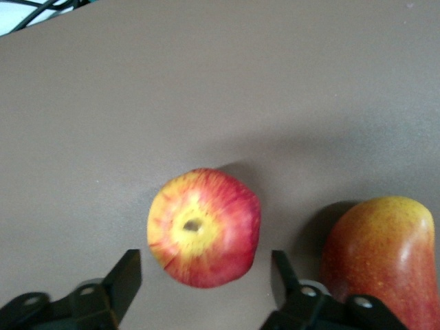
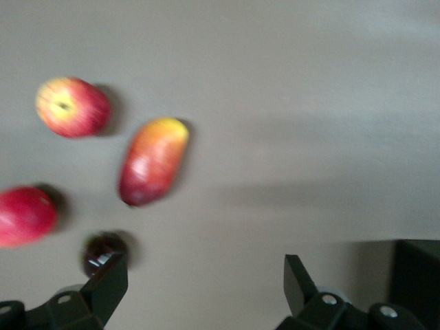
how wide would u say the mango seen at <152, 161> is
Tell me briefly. About 2.6 inches across.
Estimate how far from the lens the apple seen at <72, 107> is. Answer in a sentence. It's roughly 11.6 inches from the lens.
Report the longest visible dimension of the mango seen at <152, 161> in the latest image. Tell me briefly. Roughly 4.5 inches.
